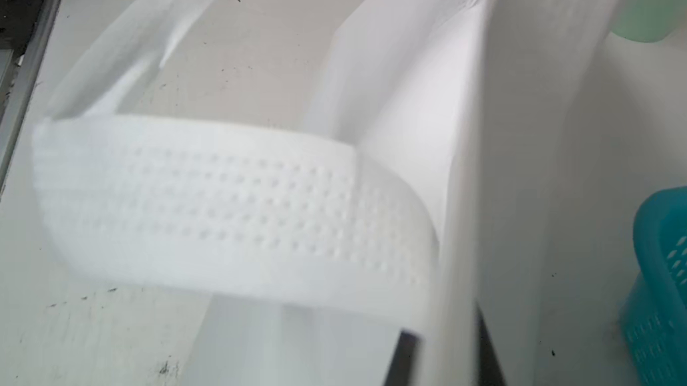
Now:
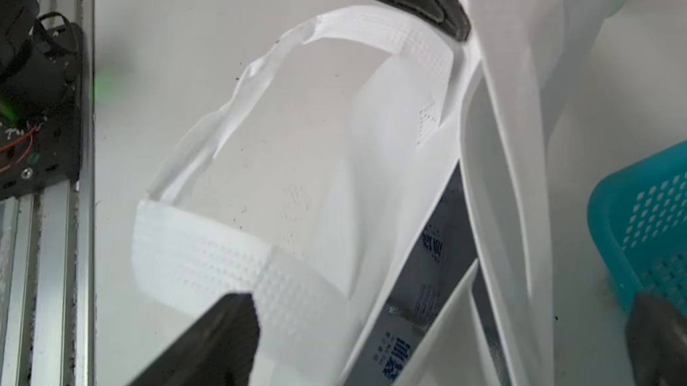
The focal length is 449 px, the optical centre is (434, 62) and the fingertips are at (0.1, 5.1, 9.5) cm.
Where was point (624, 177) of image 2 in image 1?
[682, 196]
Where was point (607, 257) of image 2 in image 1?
[650, 284]
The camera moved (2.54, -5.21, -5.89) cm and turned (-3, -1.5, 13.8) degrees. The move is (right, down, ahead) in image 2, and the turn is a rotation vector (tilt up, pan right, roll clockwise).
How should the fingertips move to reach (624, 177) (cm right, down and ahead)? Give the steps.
Same point in image 1: (682, 196)
Lens distortion: small
Corrected for the turn = (682, 196) rotated by (3, 1.5, -13.8) degrees = (717, 109)
Shift in x = 717 - 624 = 93 px
Pixels from centre = 717 - 434 = 283 px
Depth = (focal length * move right - pixels from centre * move ahead) / shift = (449 * 2.54 - 283 * (-5.89)) / 93 = (1140.46 - (-1666.87)) / 93 = 2807.33 / 93 = 30.2 cm
Right of the camera: about 12.8 cm
Down from the camera: about 7.2 cm
From the fingertips = (right, down, depth) - fingertips = (12.8, 7.2, 30.2) - (0.1, 5.1, 9.5) = (12.7, 2.1, 20.7) cm
If I closed now, would that point be between the fingertips? no
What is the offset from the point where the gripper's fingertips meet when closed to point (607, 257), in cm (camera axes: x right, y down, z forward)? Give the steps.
Same point in image 1: (650, 284)
Lens distortion: small
Corrected for the turn = (650, 284) rotated by (3, 1.5, -13.8) degrees = (704, 200)
Shift in x = 704 - 607 = 97 px
Pixels from centre = 704 - 434 = 270 px
Depth = (focal length * move right - pixels from centre * move ahead) / shift = (449 * 2.54 - 270 * (-5.89)) / 97 = (1140.46 - (-1590.3)) / 97 = 2730.76 / 97 = 28.2 cm
Right of the camera: about 10.8 cm
Down from the camera: about 11.4 cm
From the fingertips = (right, down, depth) - fingertips = (10.8, 11.4, 28.2) - (0.1, 5.1, 9.5) = (10.7, 6.3, 18.7) cm
If I closed now, would that point be between the fingertips? no
